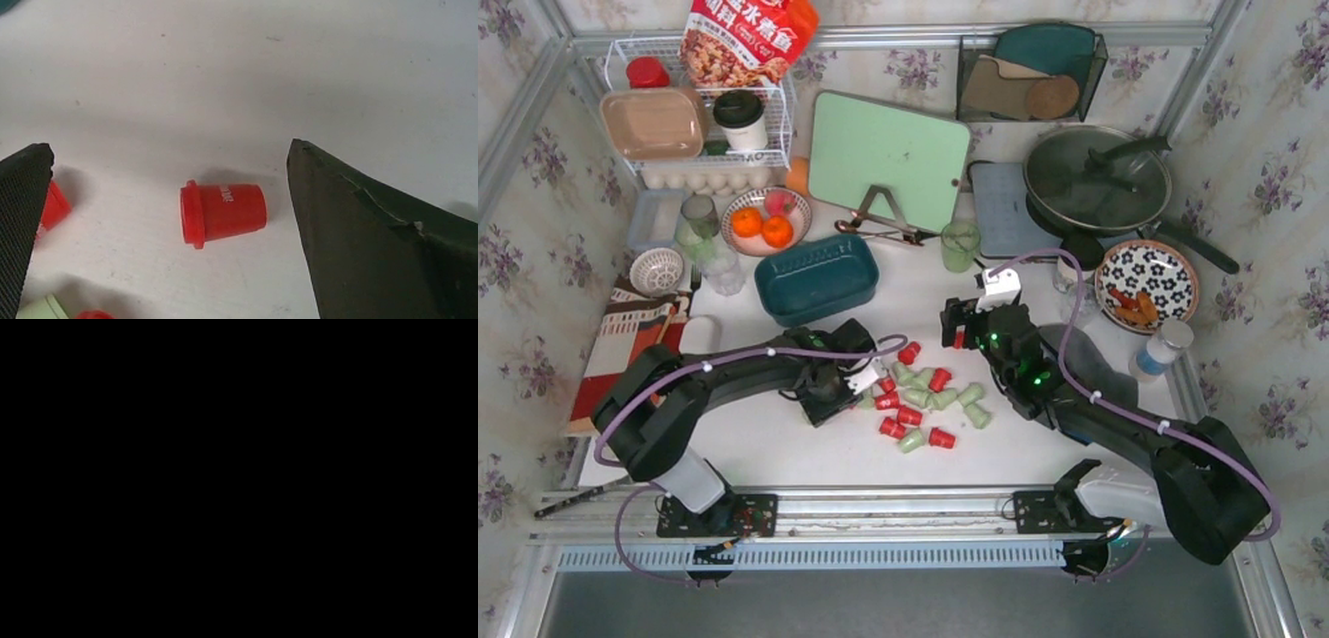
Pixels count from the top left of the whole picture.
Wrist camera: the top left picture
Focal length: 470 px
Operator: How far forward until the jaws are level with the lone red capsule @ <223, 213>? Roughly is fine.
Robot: About 3 cm, forward only.
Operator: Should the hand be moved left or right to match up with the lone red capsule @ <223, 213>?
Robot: The lone red capsule @ <223, 213>? right.
